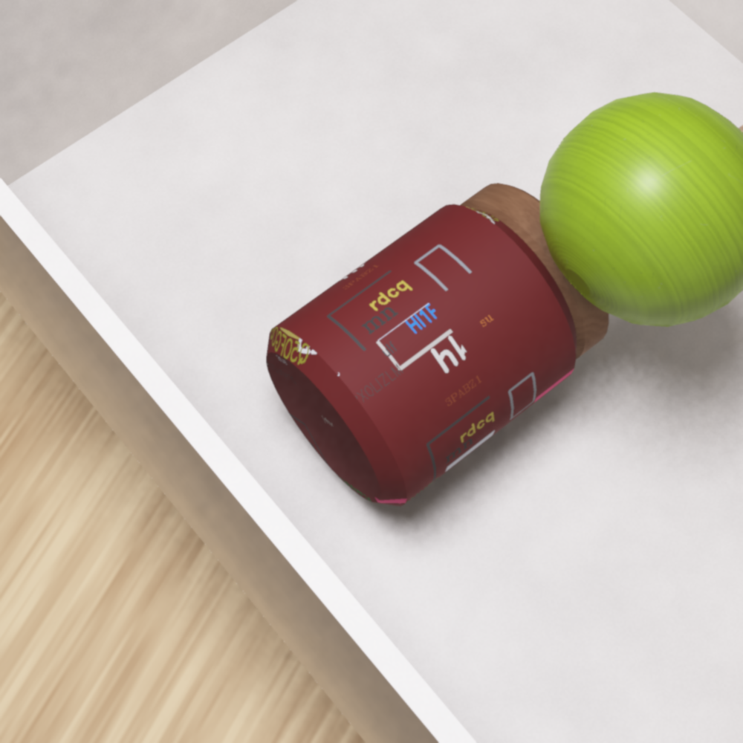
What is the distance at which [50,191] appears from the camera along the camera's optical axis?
1.853 feet

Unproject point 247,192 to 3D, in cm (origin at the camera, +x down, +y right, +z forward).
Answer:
(-7.0, -4.9, 56.4)

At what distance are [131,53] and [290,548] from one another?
0.259 metres

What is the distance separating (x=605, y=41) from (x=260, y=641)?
0.937ft

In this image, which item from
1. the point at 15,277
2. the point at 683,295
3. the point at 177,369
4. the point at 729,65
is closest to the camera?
the point at 683,295

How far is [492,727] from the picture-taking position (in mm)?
471

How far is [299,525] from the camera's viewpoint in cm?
50.3

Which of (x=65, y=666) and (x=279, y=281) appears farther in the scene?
(x=279, y=281)

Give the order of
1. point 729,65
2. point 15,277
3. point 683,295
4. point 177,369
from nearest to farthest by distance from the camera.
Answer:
point 683,295 → point 15,277 → point 177,369 → point 729,65

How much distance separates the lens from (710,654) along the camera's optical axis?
48.1cm

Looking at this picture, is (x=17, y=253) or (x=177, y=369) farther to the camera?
(x=177, y=369)

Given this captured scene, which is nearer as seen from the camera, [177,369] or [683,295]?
[683,295]

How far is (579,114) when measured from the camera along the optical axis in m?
0.578

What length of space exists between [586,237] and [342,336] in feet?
0.275

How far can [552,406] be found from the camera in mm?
522

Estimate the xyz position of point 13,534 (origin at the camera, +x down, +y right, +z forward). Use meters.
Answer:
(0.057, -0.126, 0.506)

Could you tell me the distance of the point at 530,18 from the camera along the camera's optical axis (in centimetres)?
60.0

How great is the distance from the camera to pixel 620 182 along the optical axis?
1.353ft

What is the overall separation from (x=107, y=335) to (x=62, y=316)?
47 millimetres

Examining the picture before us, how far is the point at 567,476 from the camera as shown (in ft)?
1.672

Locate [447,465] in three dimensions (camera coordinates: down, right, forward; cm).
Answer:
(3.1, 2.5, 47.3)

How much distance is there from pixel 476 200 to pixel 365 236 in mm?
76

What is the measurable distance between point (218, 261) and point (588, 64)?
0.174 meters
